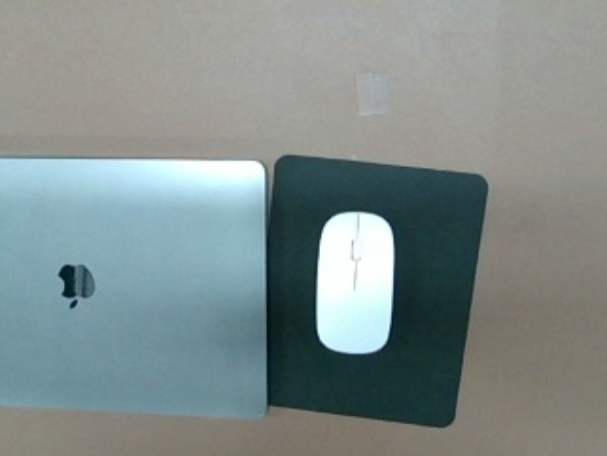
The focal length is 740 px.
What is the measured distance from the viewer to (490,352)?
58.6 centimetres

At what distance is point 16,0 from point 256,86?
0.20 m

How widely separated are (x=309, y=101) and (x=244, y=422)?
271mm

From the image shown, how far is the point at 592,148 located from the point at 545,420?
0.22 m

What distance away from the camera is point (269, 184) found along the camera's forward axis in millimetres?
571

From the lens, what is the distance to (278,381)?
0.60m

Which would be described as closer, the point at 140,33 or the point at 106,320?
the point at 140,33

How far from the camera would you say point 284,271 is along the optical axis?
58.3cm

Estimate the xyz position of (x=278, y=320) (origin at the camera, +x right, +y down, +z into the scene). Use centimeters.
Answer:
(-2.0, 7.4, 59.2)

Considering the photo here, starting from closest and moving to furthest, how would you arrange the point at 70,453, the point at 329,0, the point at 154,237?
the point at 329,0
the point at 154,237
the point at 70,453

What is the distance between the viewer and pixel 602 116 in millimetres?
542

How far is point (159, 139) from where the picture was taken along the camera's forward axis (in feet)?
1.87

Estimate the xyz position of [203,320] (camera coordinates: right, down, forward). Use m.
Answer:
(-0.081, 0.074, 0.586)

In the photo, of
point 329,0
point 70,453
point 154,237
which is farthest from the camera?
point 70,453

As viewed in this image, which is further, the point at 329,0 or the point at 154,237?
the point at 154,237

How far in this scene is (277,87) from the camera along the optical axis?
0.56 m

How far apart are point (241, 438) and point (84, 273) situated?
190 millimetres

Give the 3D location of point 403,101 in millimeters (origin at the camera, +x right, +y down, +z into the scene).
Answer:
(75, -95, 551)

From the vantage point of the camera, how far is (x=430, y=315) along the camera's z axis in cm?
58.2

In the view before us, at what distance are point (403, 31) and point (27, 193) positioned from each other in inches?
12.55

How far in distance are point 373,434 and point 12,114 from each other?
1.284 feet

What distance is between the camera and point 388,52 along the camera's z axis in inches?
21.44
